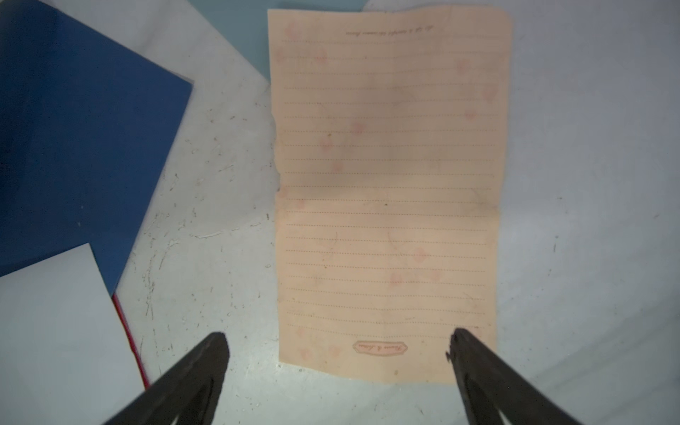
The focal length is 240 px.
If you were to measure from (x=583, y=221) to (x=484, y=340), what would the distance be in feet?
0.298

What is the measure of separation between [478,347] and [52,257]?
27.7cm

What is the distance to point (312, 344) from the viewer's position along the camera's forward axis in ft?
0.544

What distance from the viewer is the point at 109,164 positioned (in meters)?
0.168

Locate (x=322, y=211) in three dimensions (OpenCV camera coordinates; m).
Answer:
(-0.009, 0.003, 0.158)

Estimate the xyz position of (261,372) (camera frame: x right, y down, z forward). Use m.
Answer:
(-0.054, 0.110, 0.171)

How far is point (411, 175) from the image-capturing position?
151 mm

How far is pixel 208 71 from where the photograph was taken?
15.7 cm

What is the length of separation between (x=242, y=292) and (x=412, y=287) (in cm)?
11.7

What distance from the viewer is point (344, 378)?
0.165 metres

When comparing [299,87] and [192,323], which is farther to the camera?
[192,323]

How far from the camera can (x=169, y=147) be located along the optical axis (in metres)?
0.164

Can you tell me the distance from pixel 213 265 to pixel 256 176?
6.7 centimetres

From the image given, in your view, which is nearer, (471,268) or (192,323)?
(471,268)

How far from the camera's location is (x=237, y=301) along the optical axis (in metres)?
0.169

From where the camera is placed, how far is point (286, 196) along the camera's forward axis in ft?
0.523

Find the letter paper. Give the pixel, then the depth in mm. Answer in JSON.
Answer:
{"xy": [386, 184], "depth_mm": 153}
